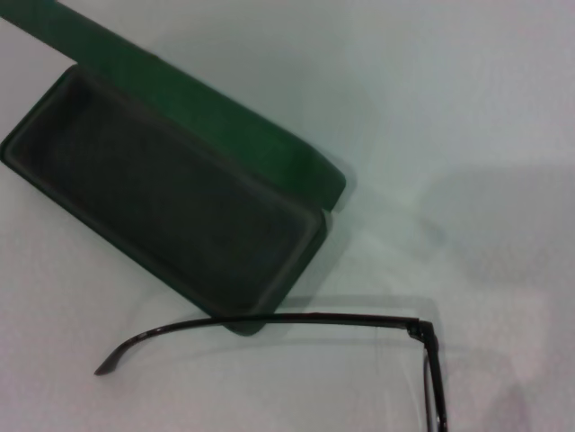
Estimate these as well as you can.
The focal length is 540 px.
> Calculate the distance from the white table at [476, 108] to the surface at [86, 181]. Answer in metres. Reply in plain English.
The vector from the white table at [476, 108] to the surface at [86, 181] has a length of 0.204 metres.
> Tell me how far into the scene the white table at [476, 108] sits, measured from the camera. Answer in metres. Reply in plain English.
Seen from the camera, the white table at [476, 108] lies at a depth of 0.273 metres.
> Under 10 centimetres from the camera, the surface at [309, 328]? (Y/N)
N
